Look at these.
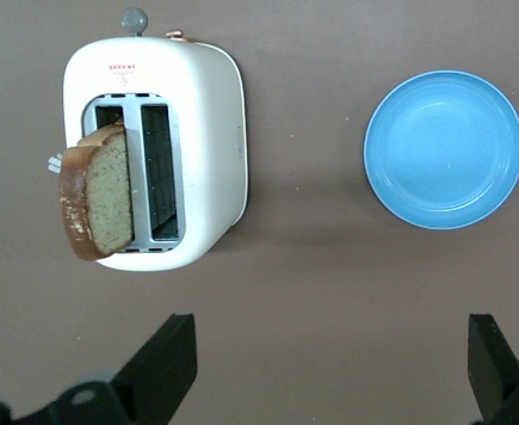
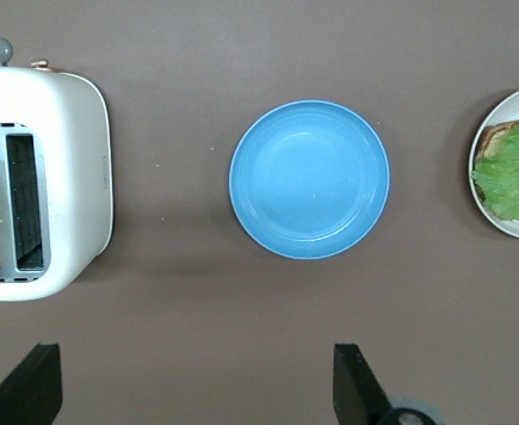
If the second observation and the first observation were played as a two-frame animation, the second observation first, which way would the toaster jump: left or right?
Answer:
right
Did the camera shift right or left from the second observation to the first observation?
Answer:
left
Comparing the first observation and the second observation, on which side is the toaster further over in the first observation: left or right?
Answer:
right
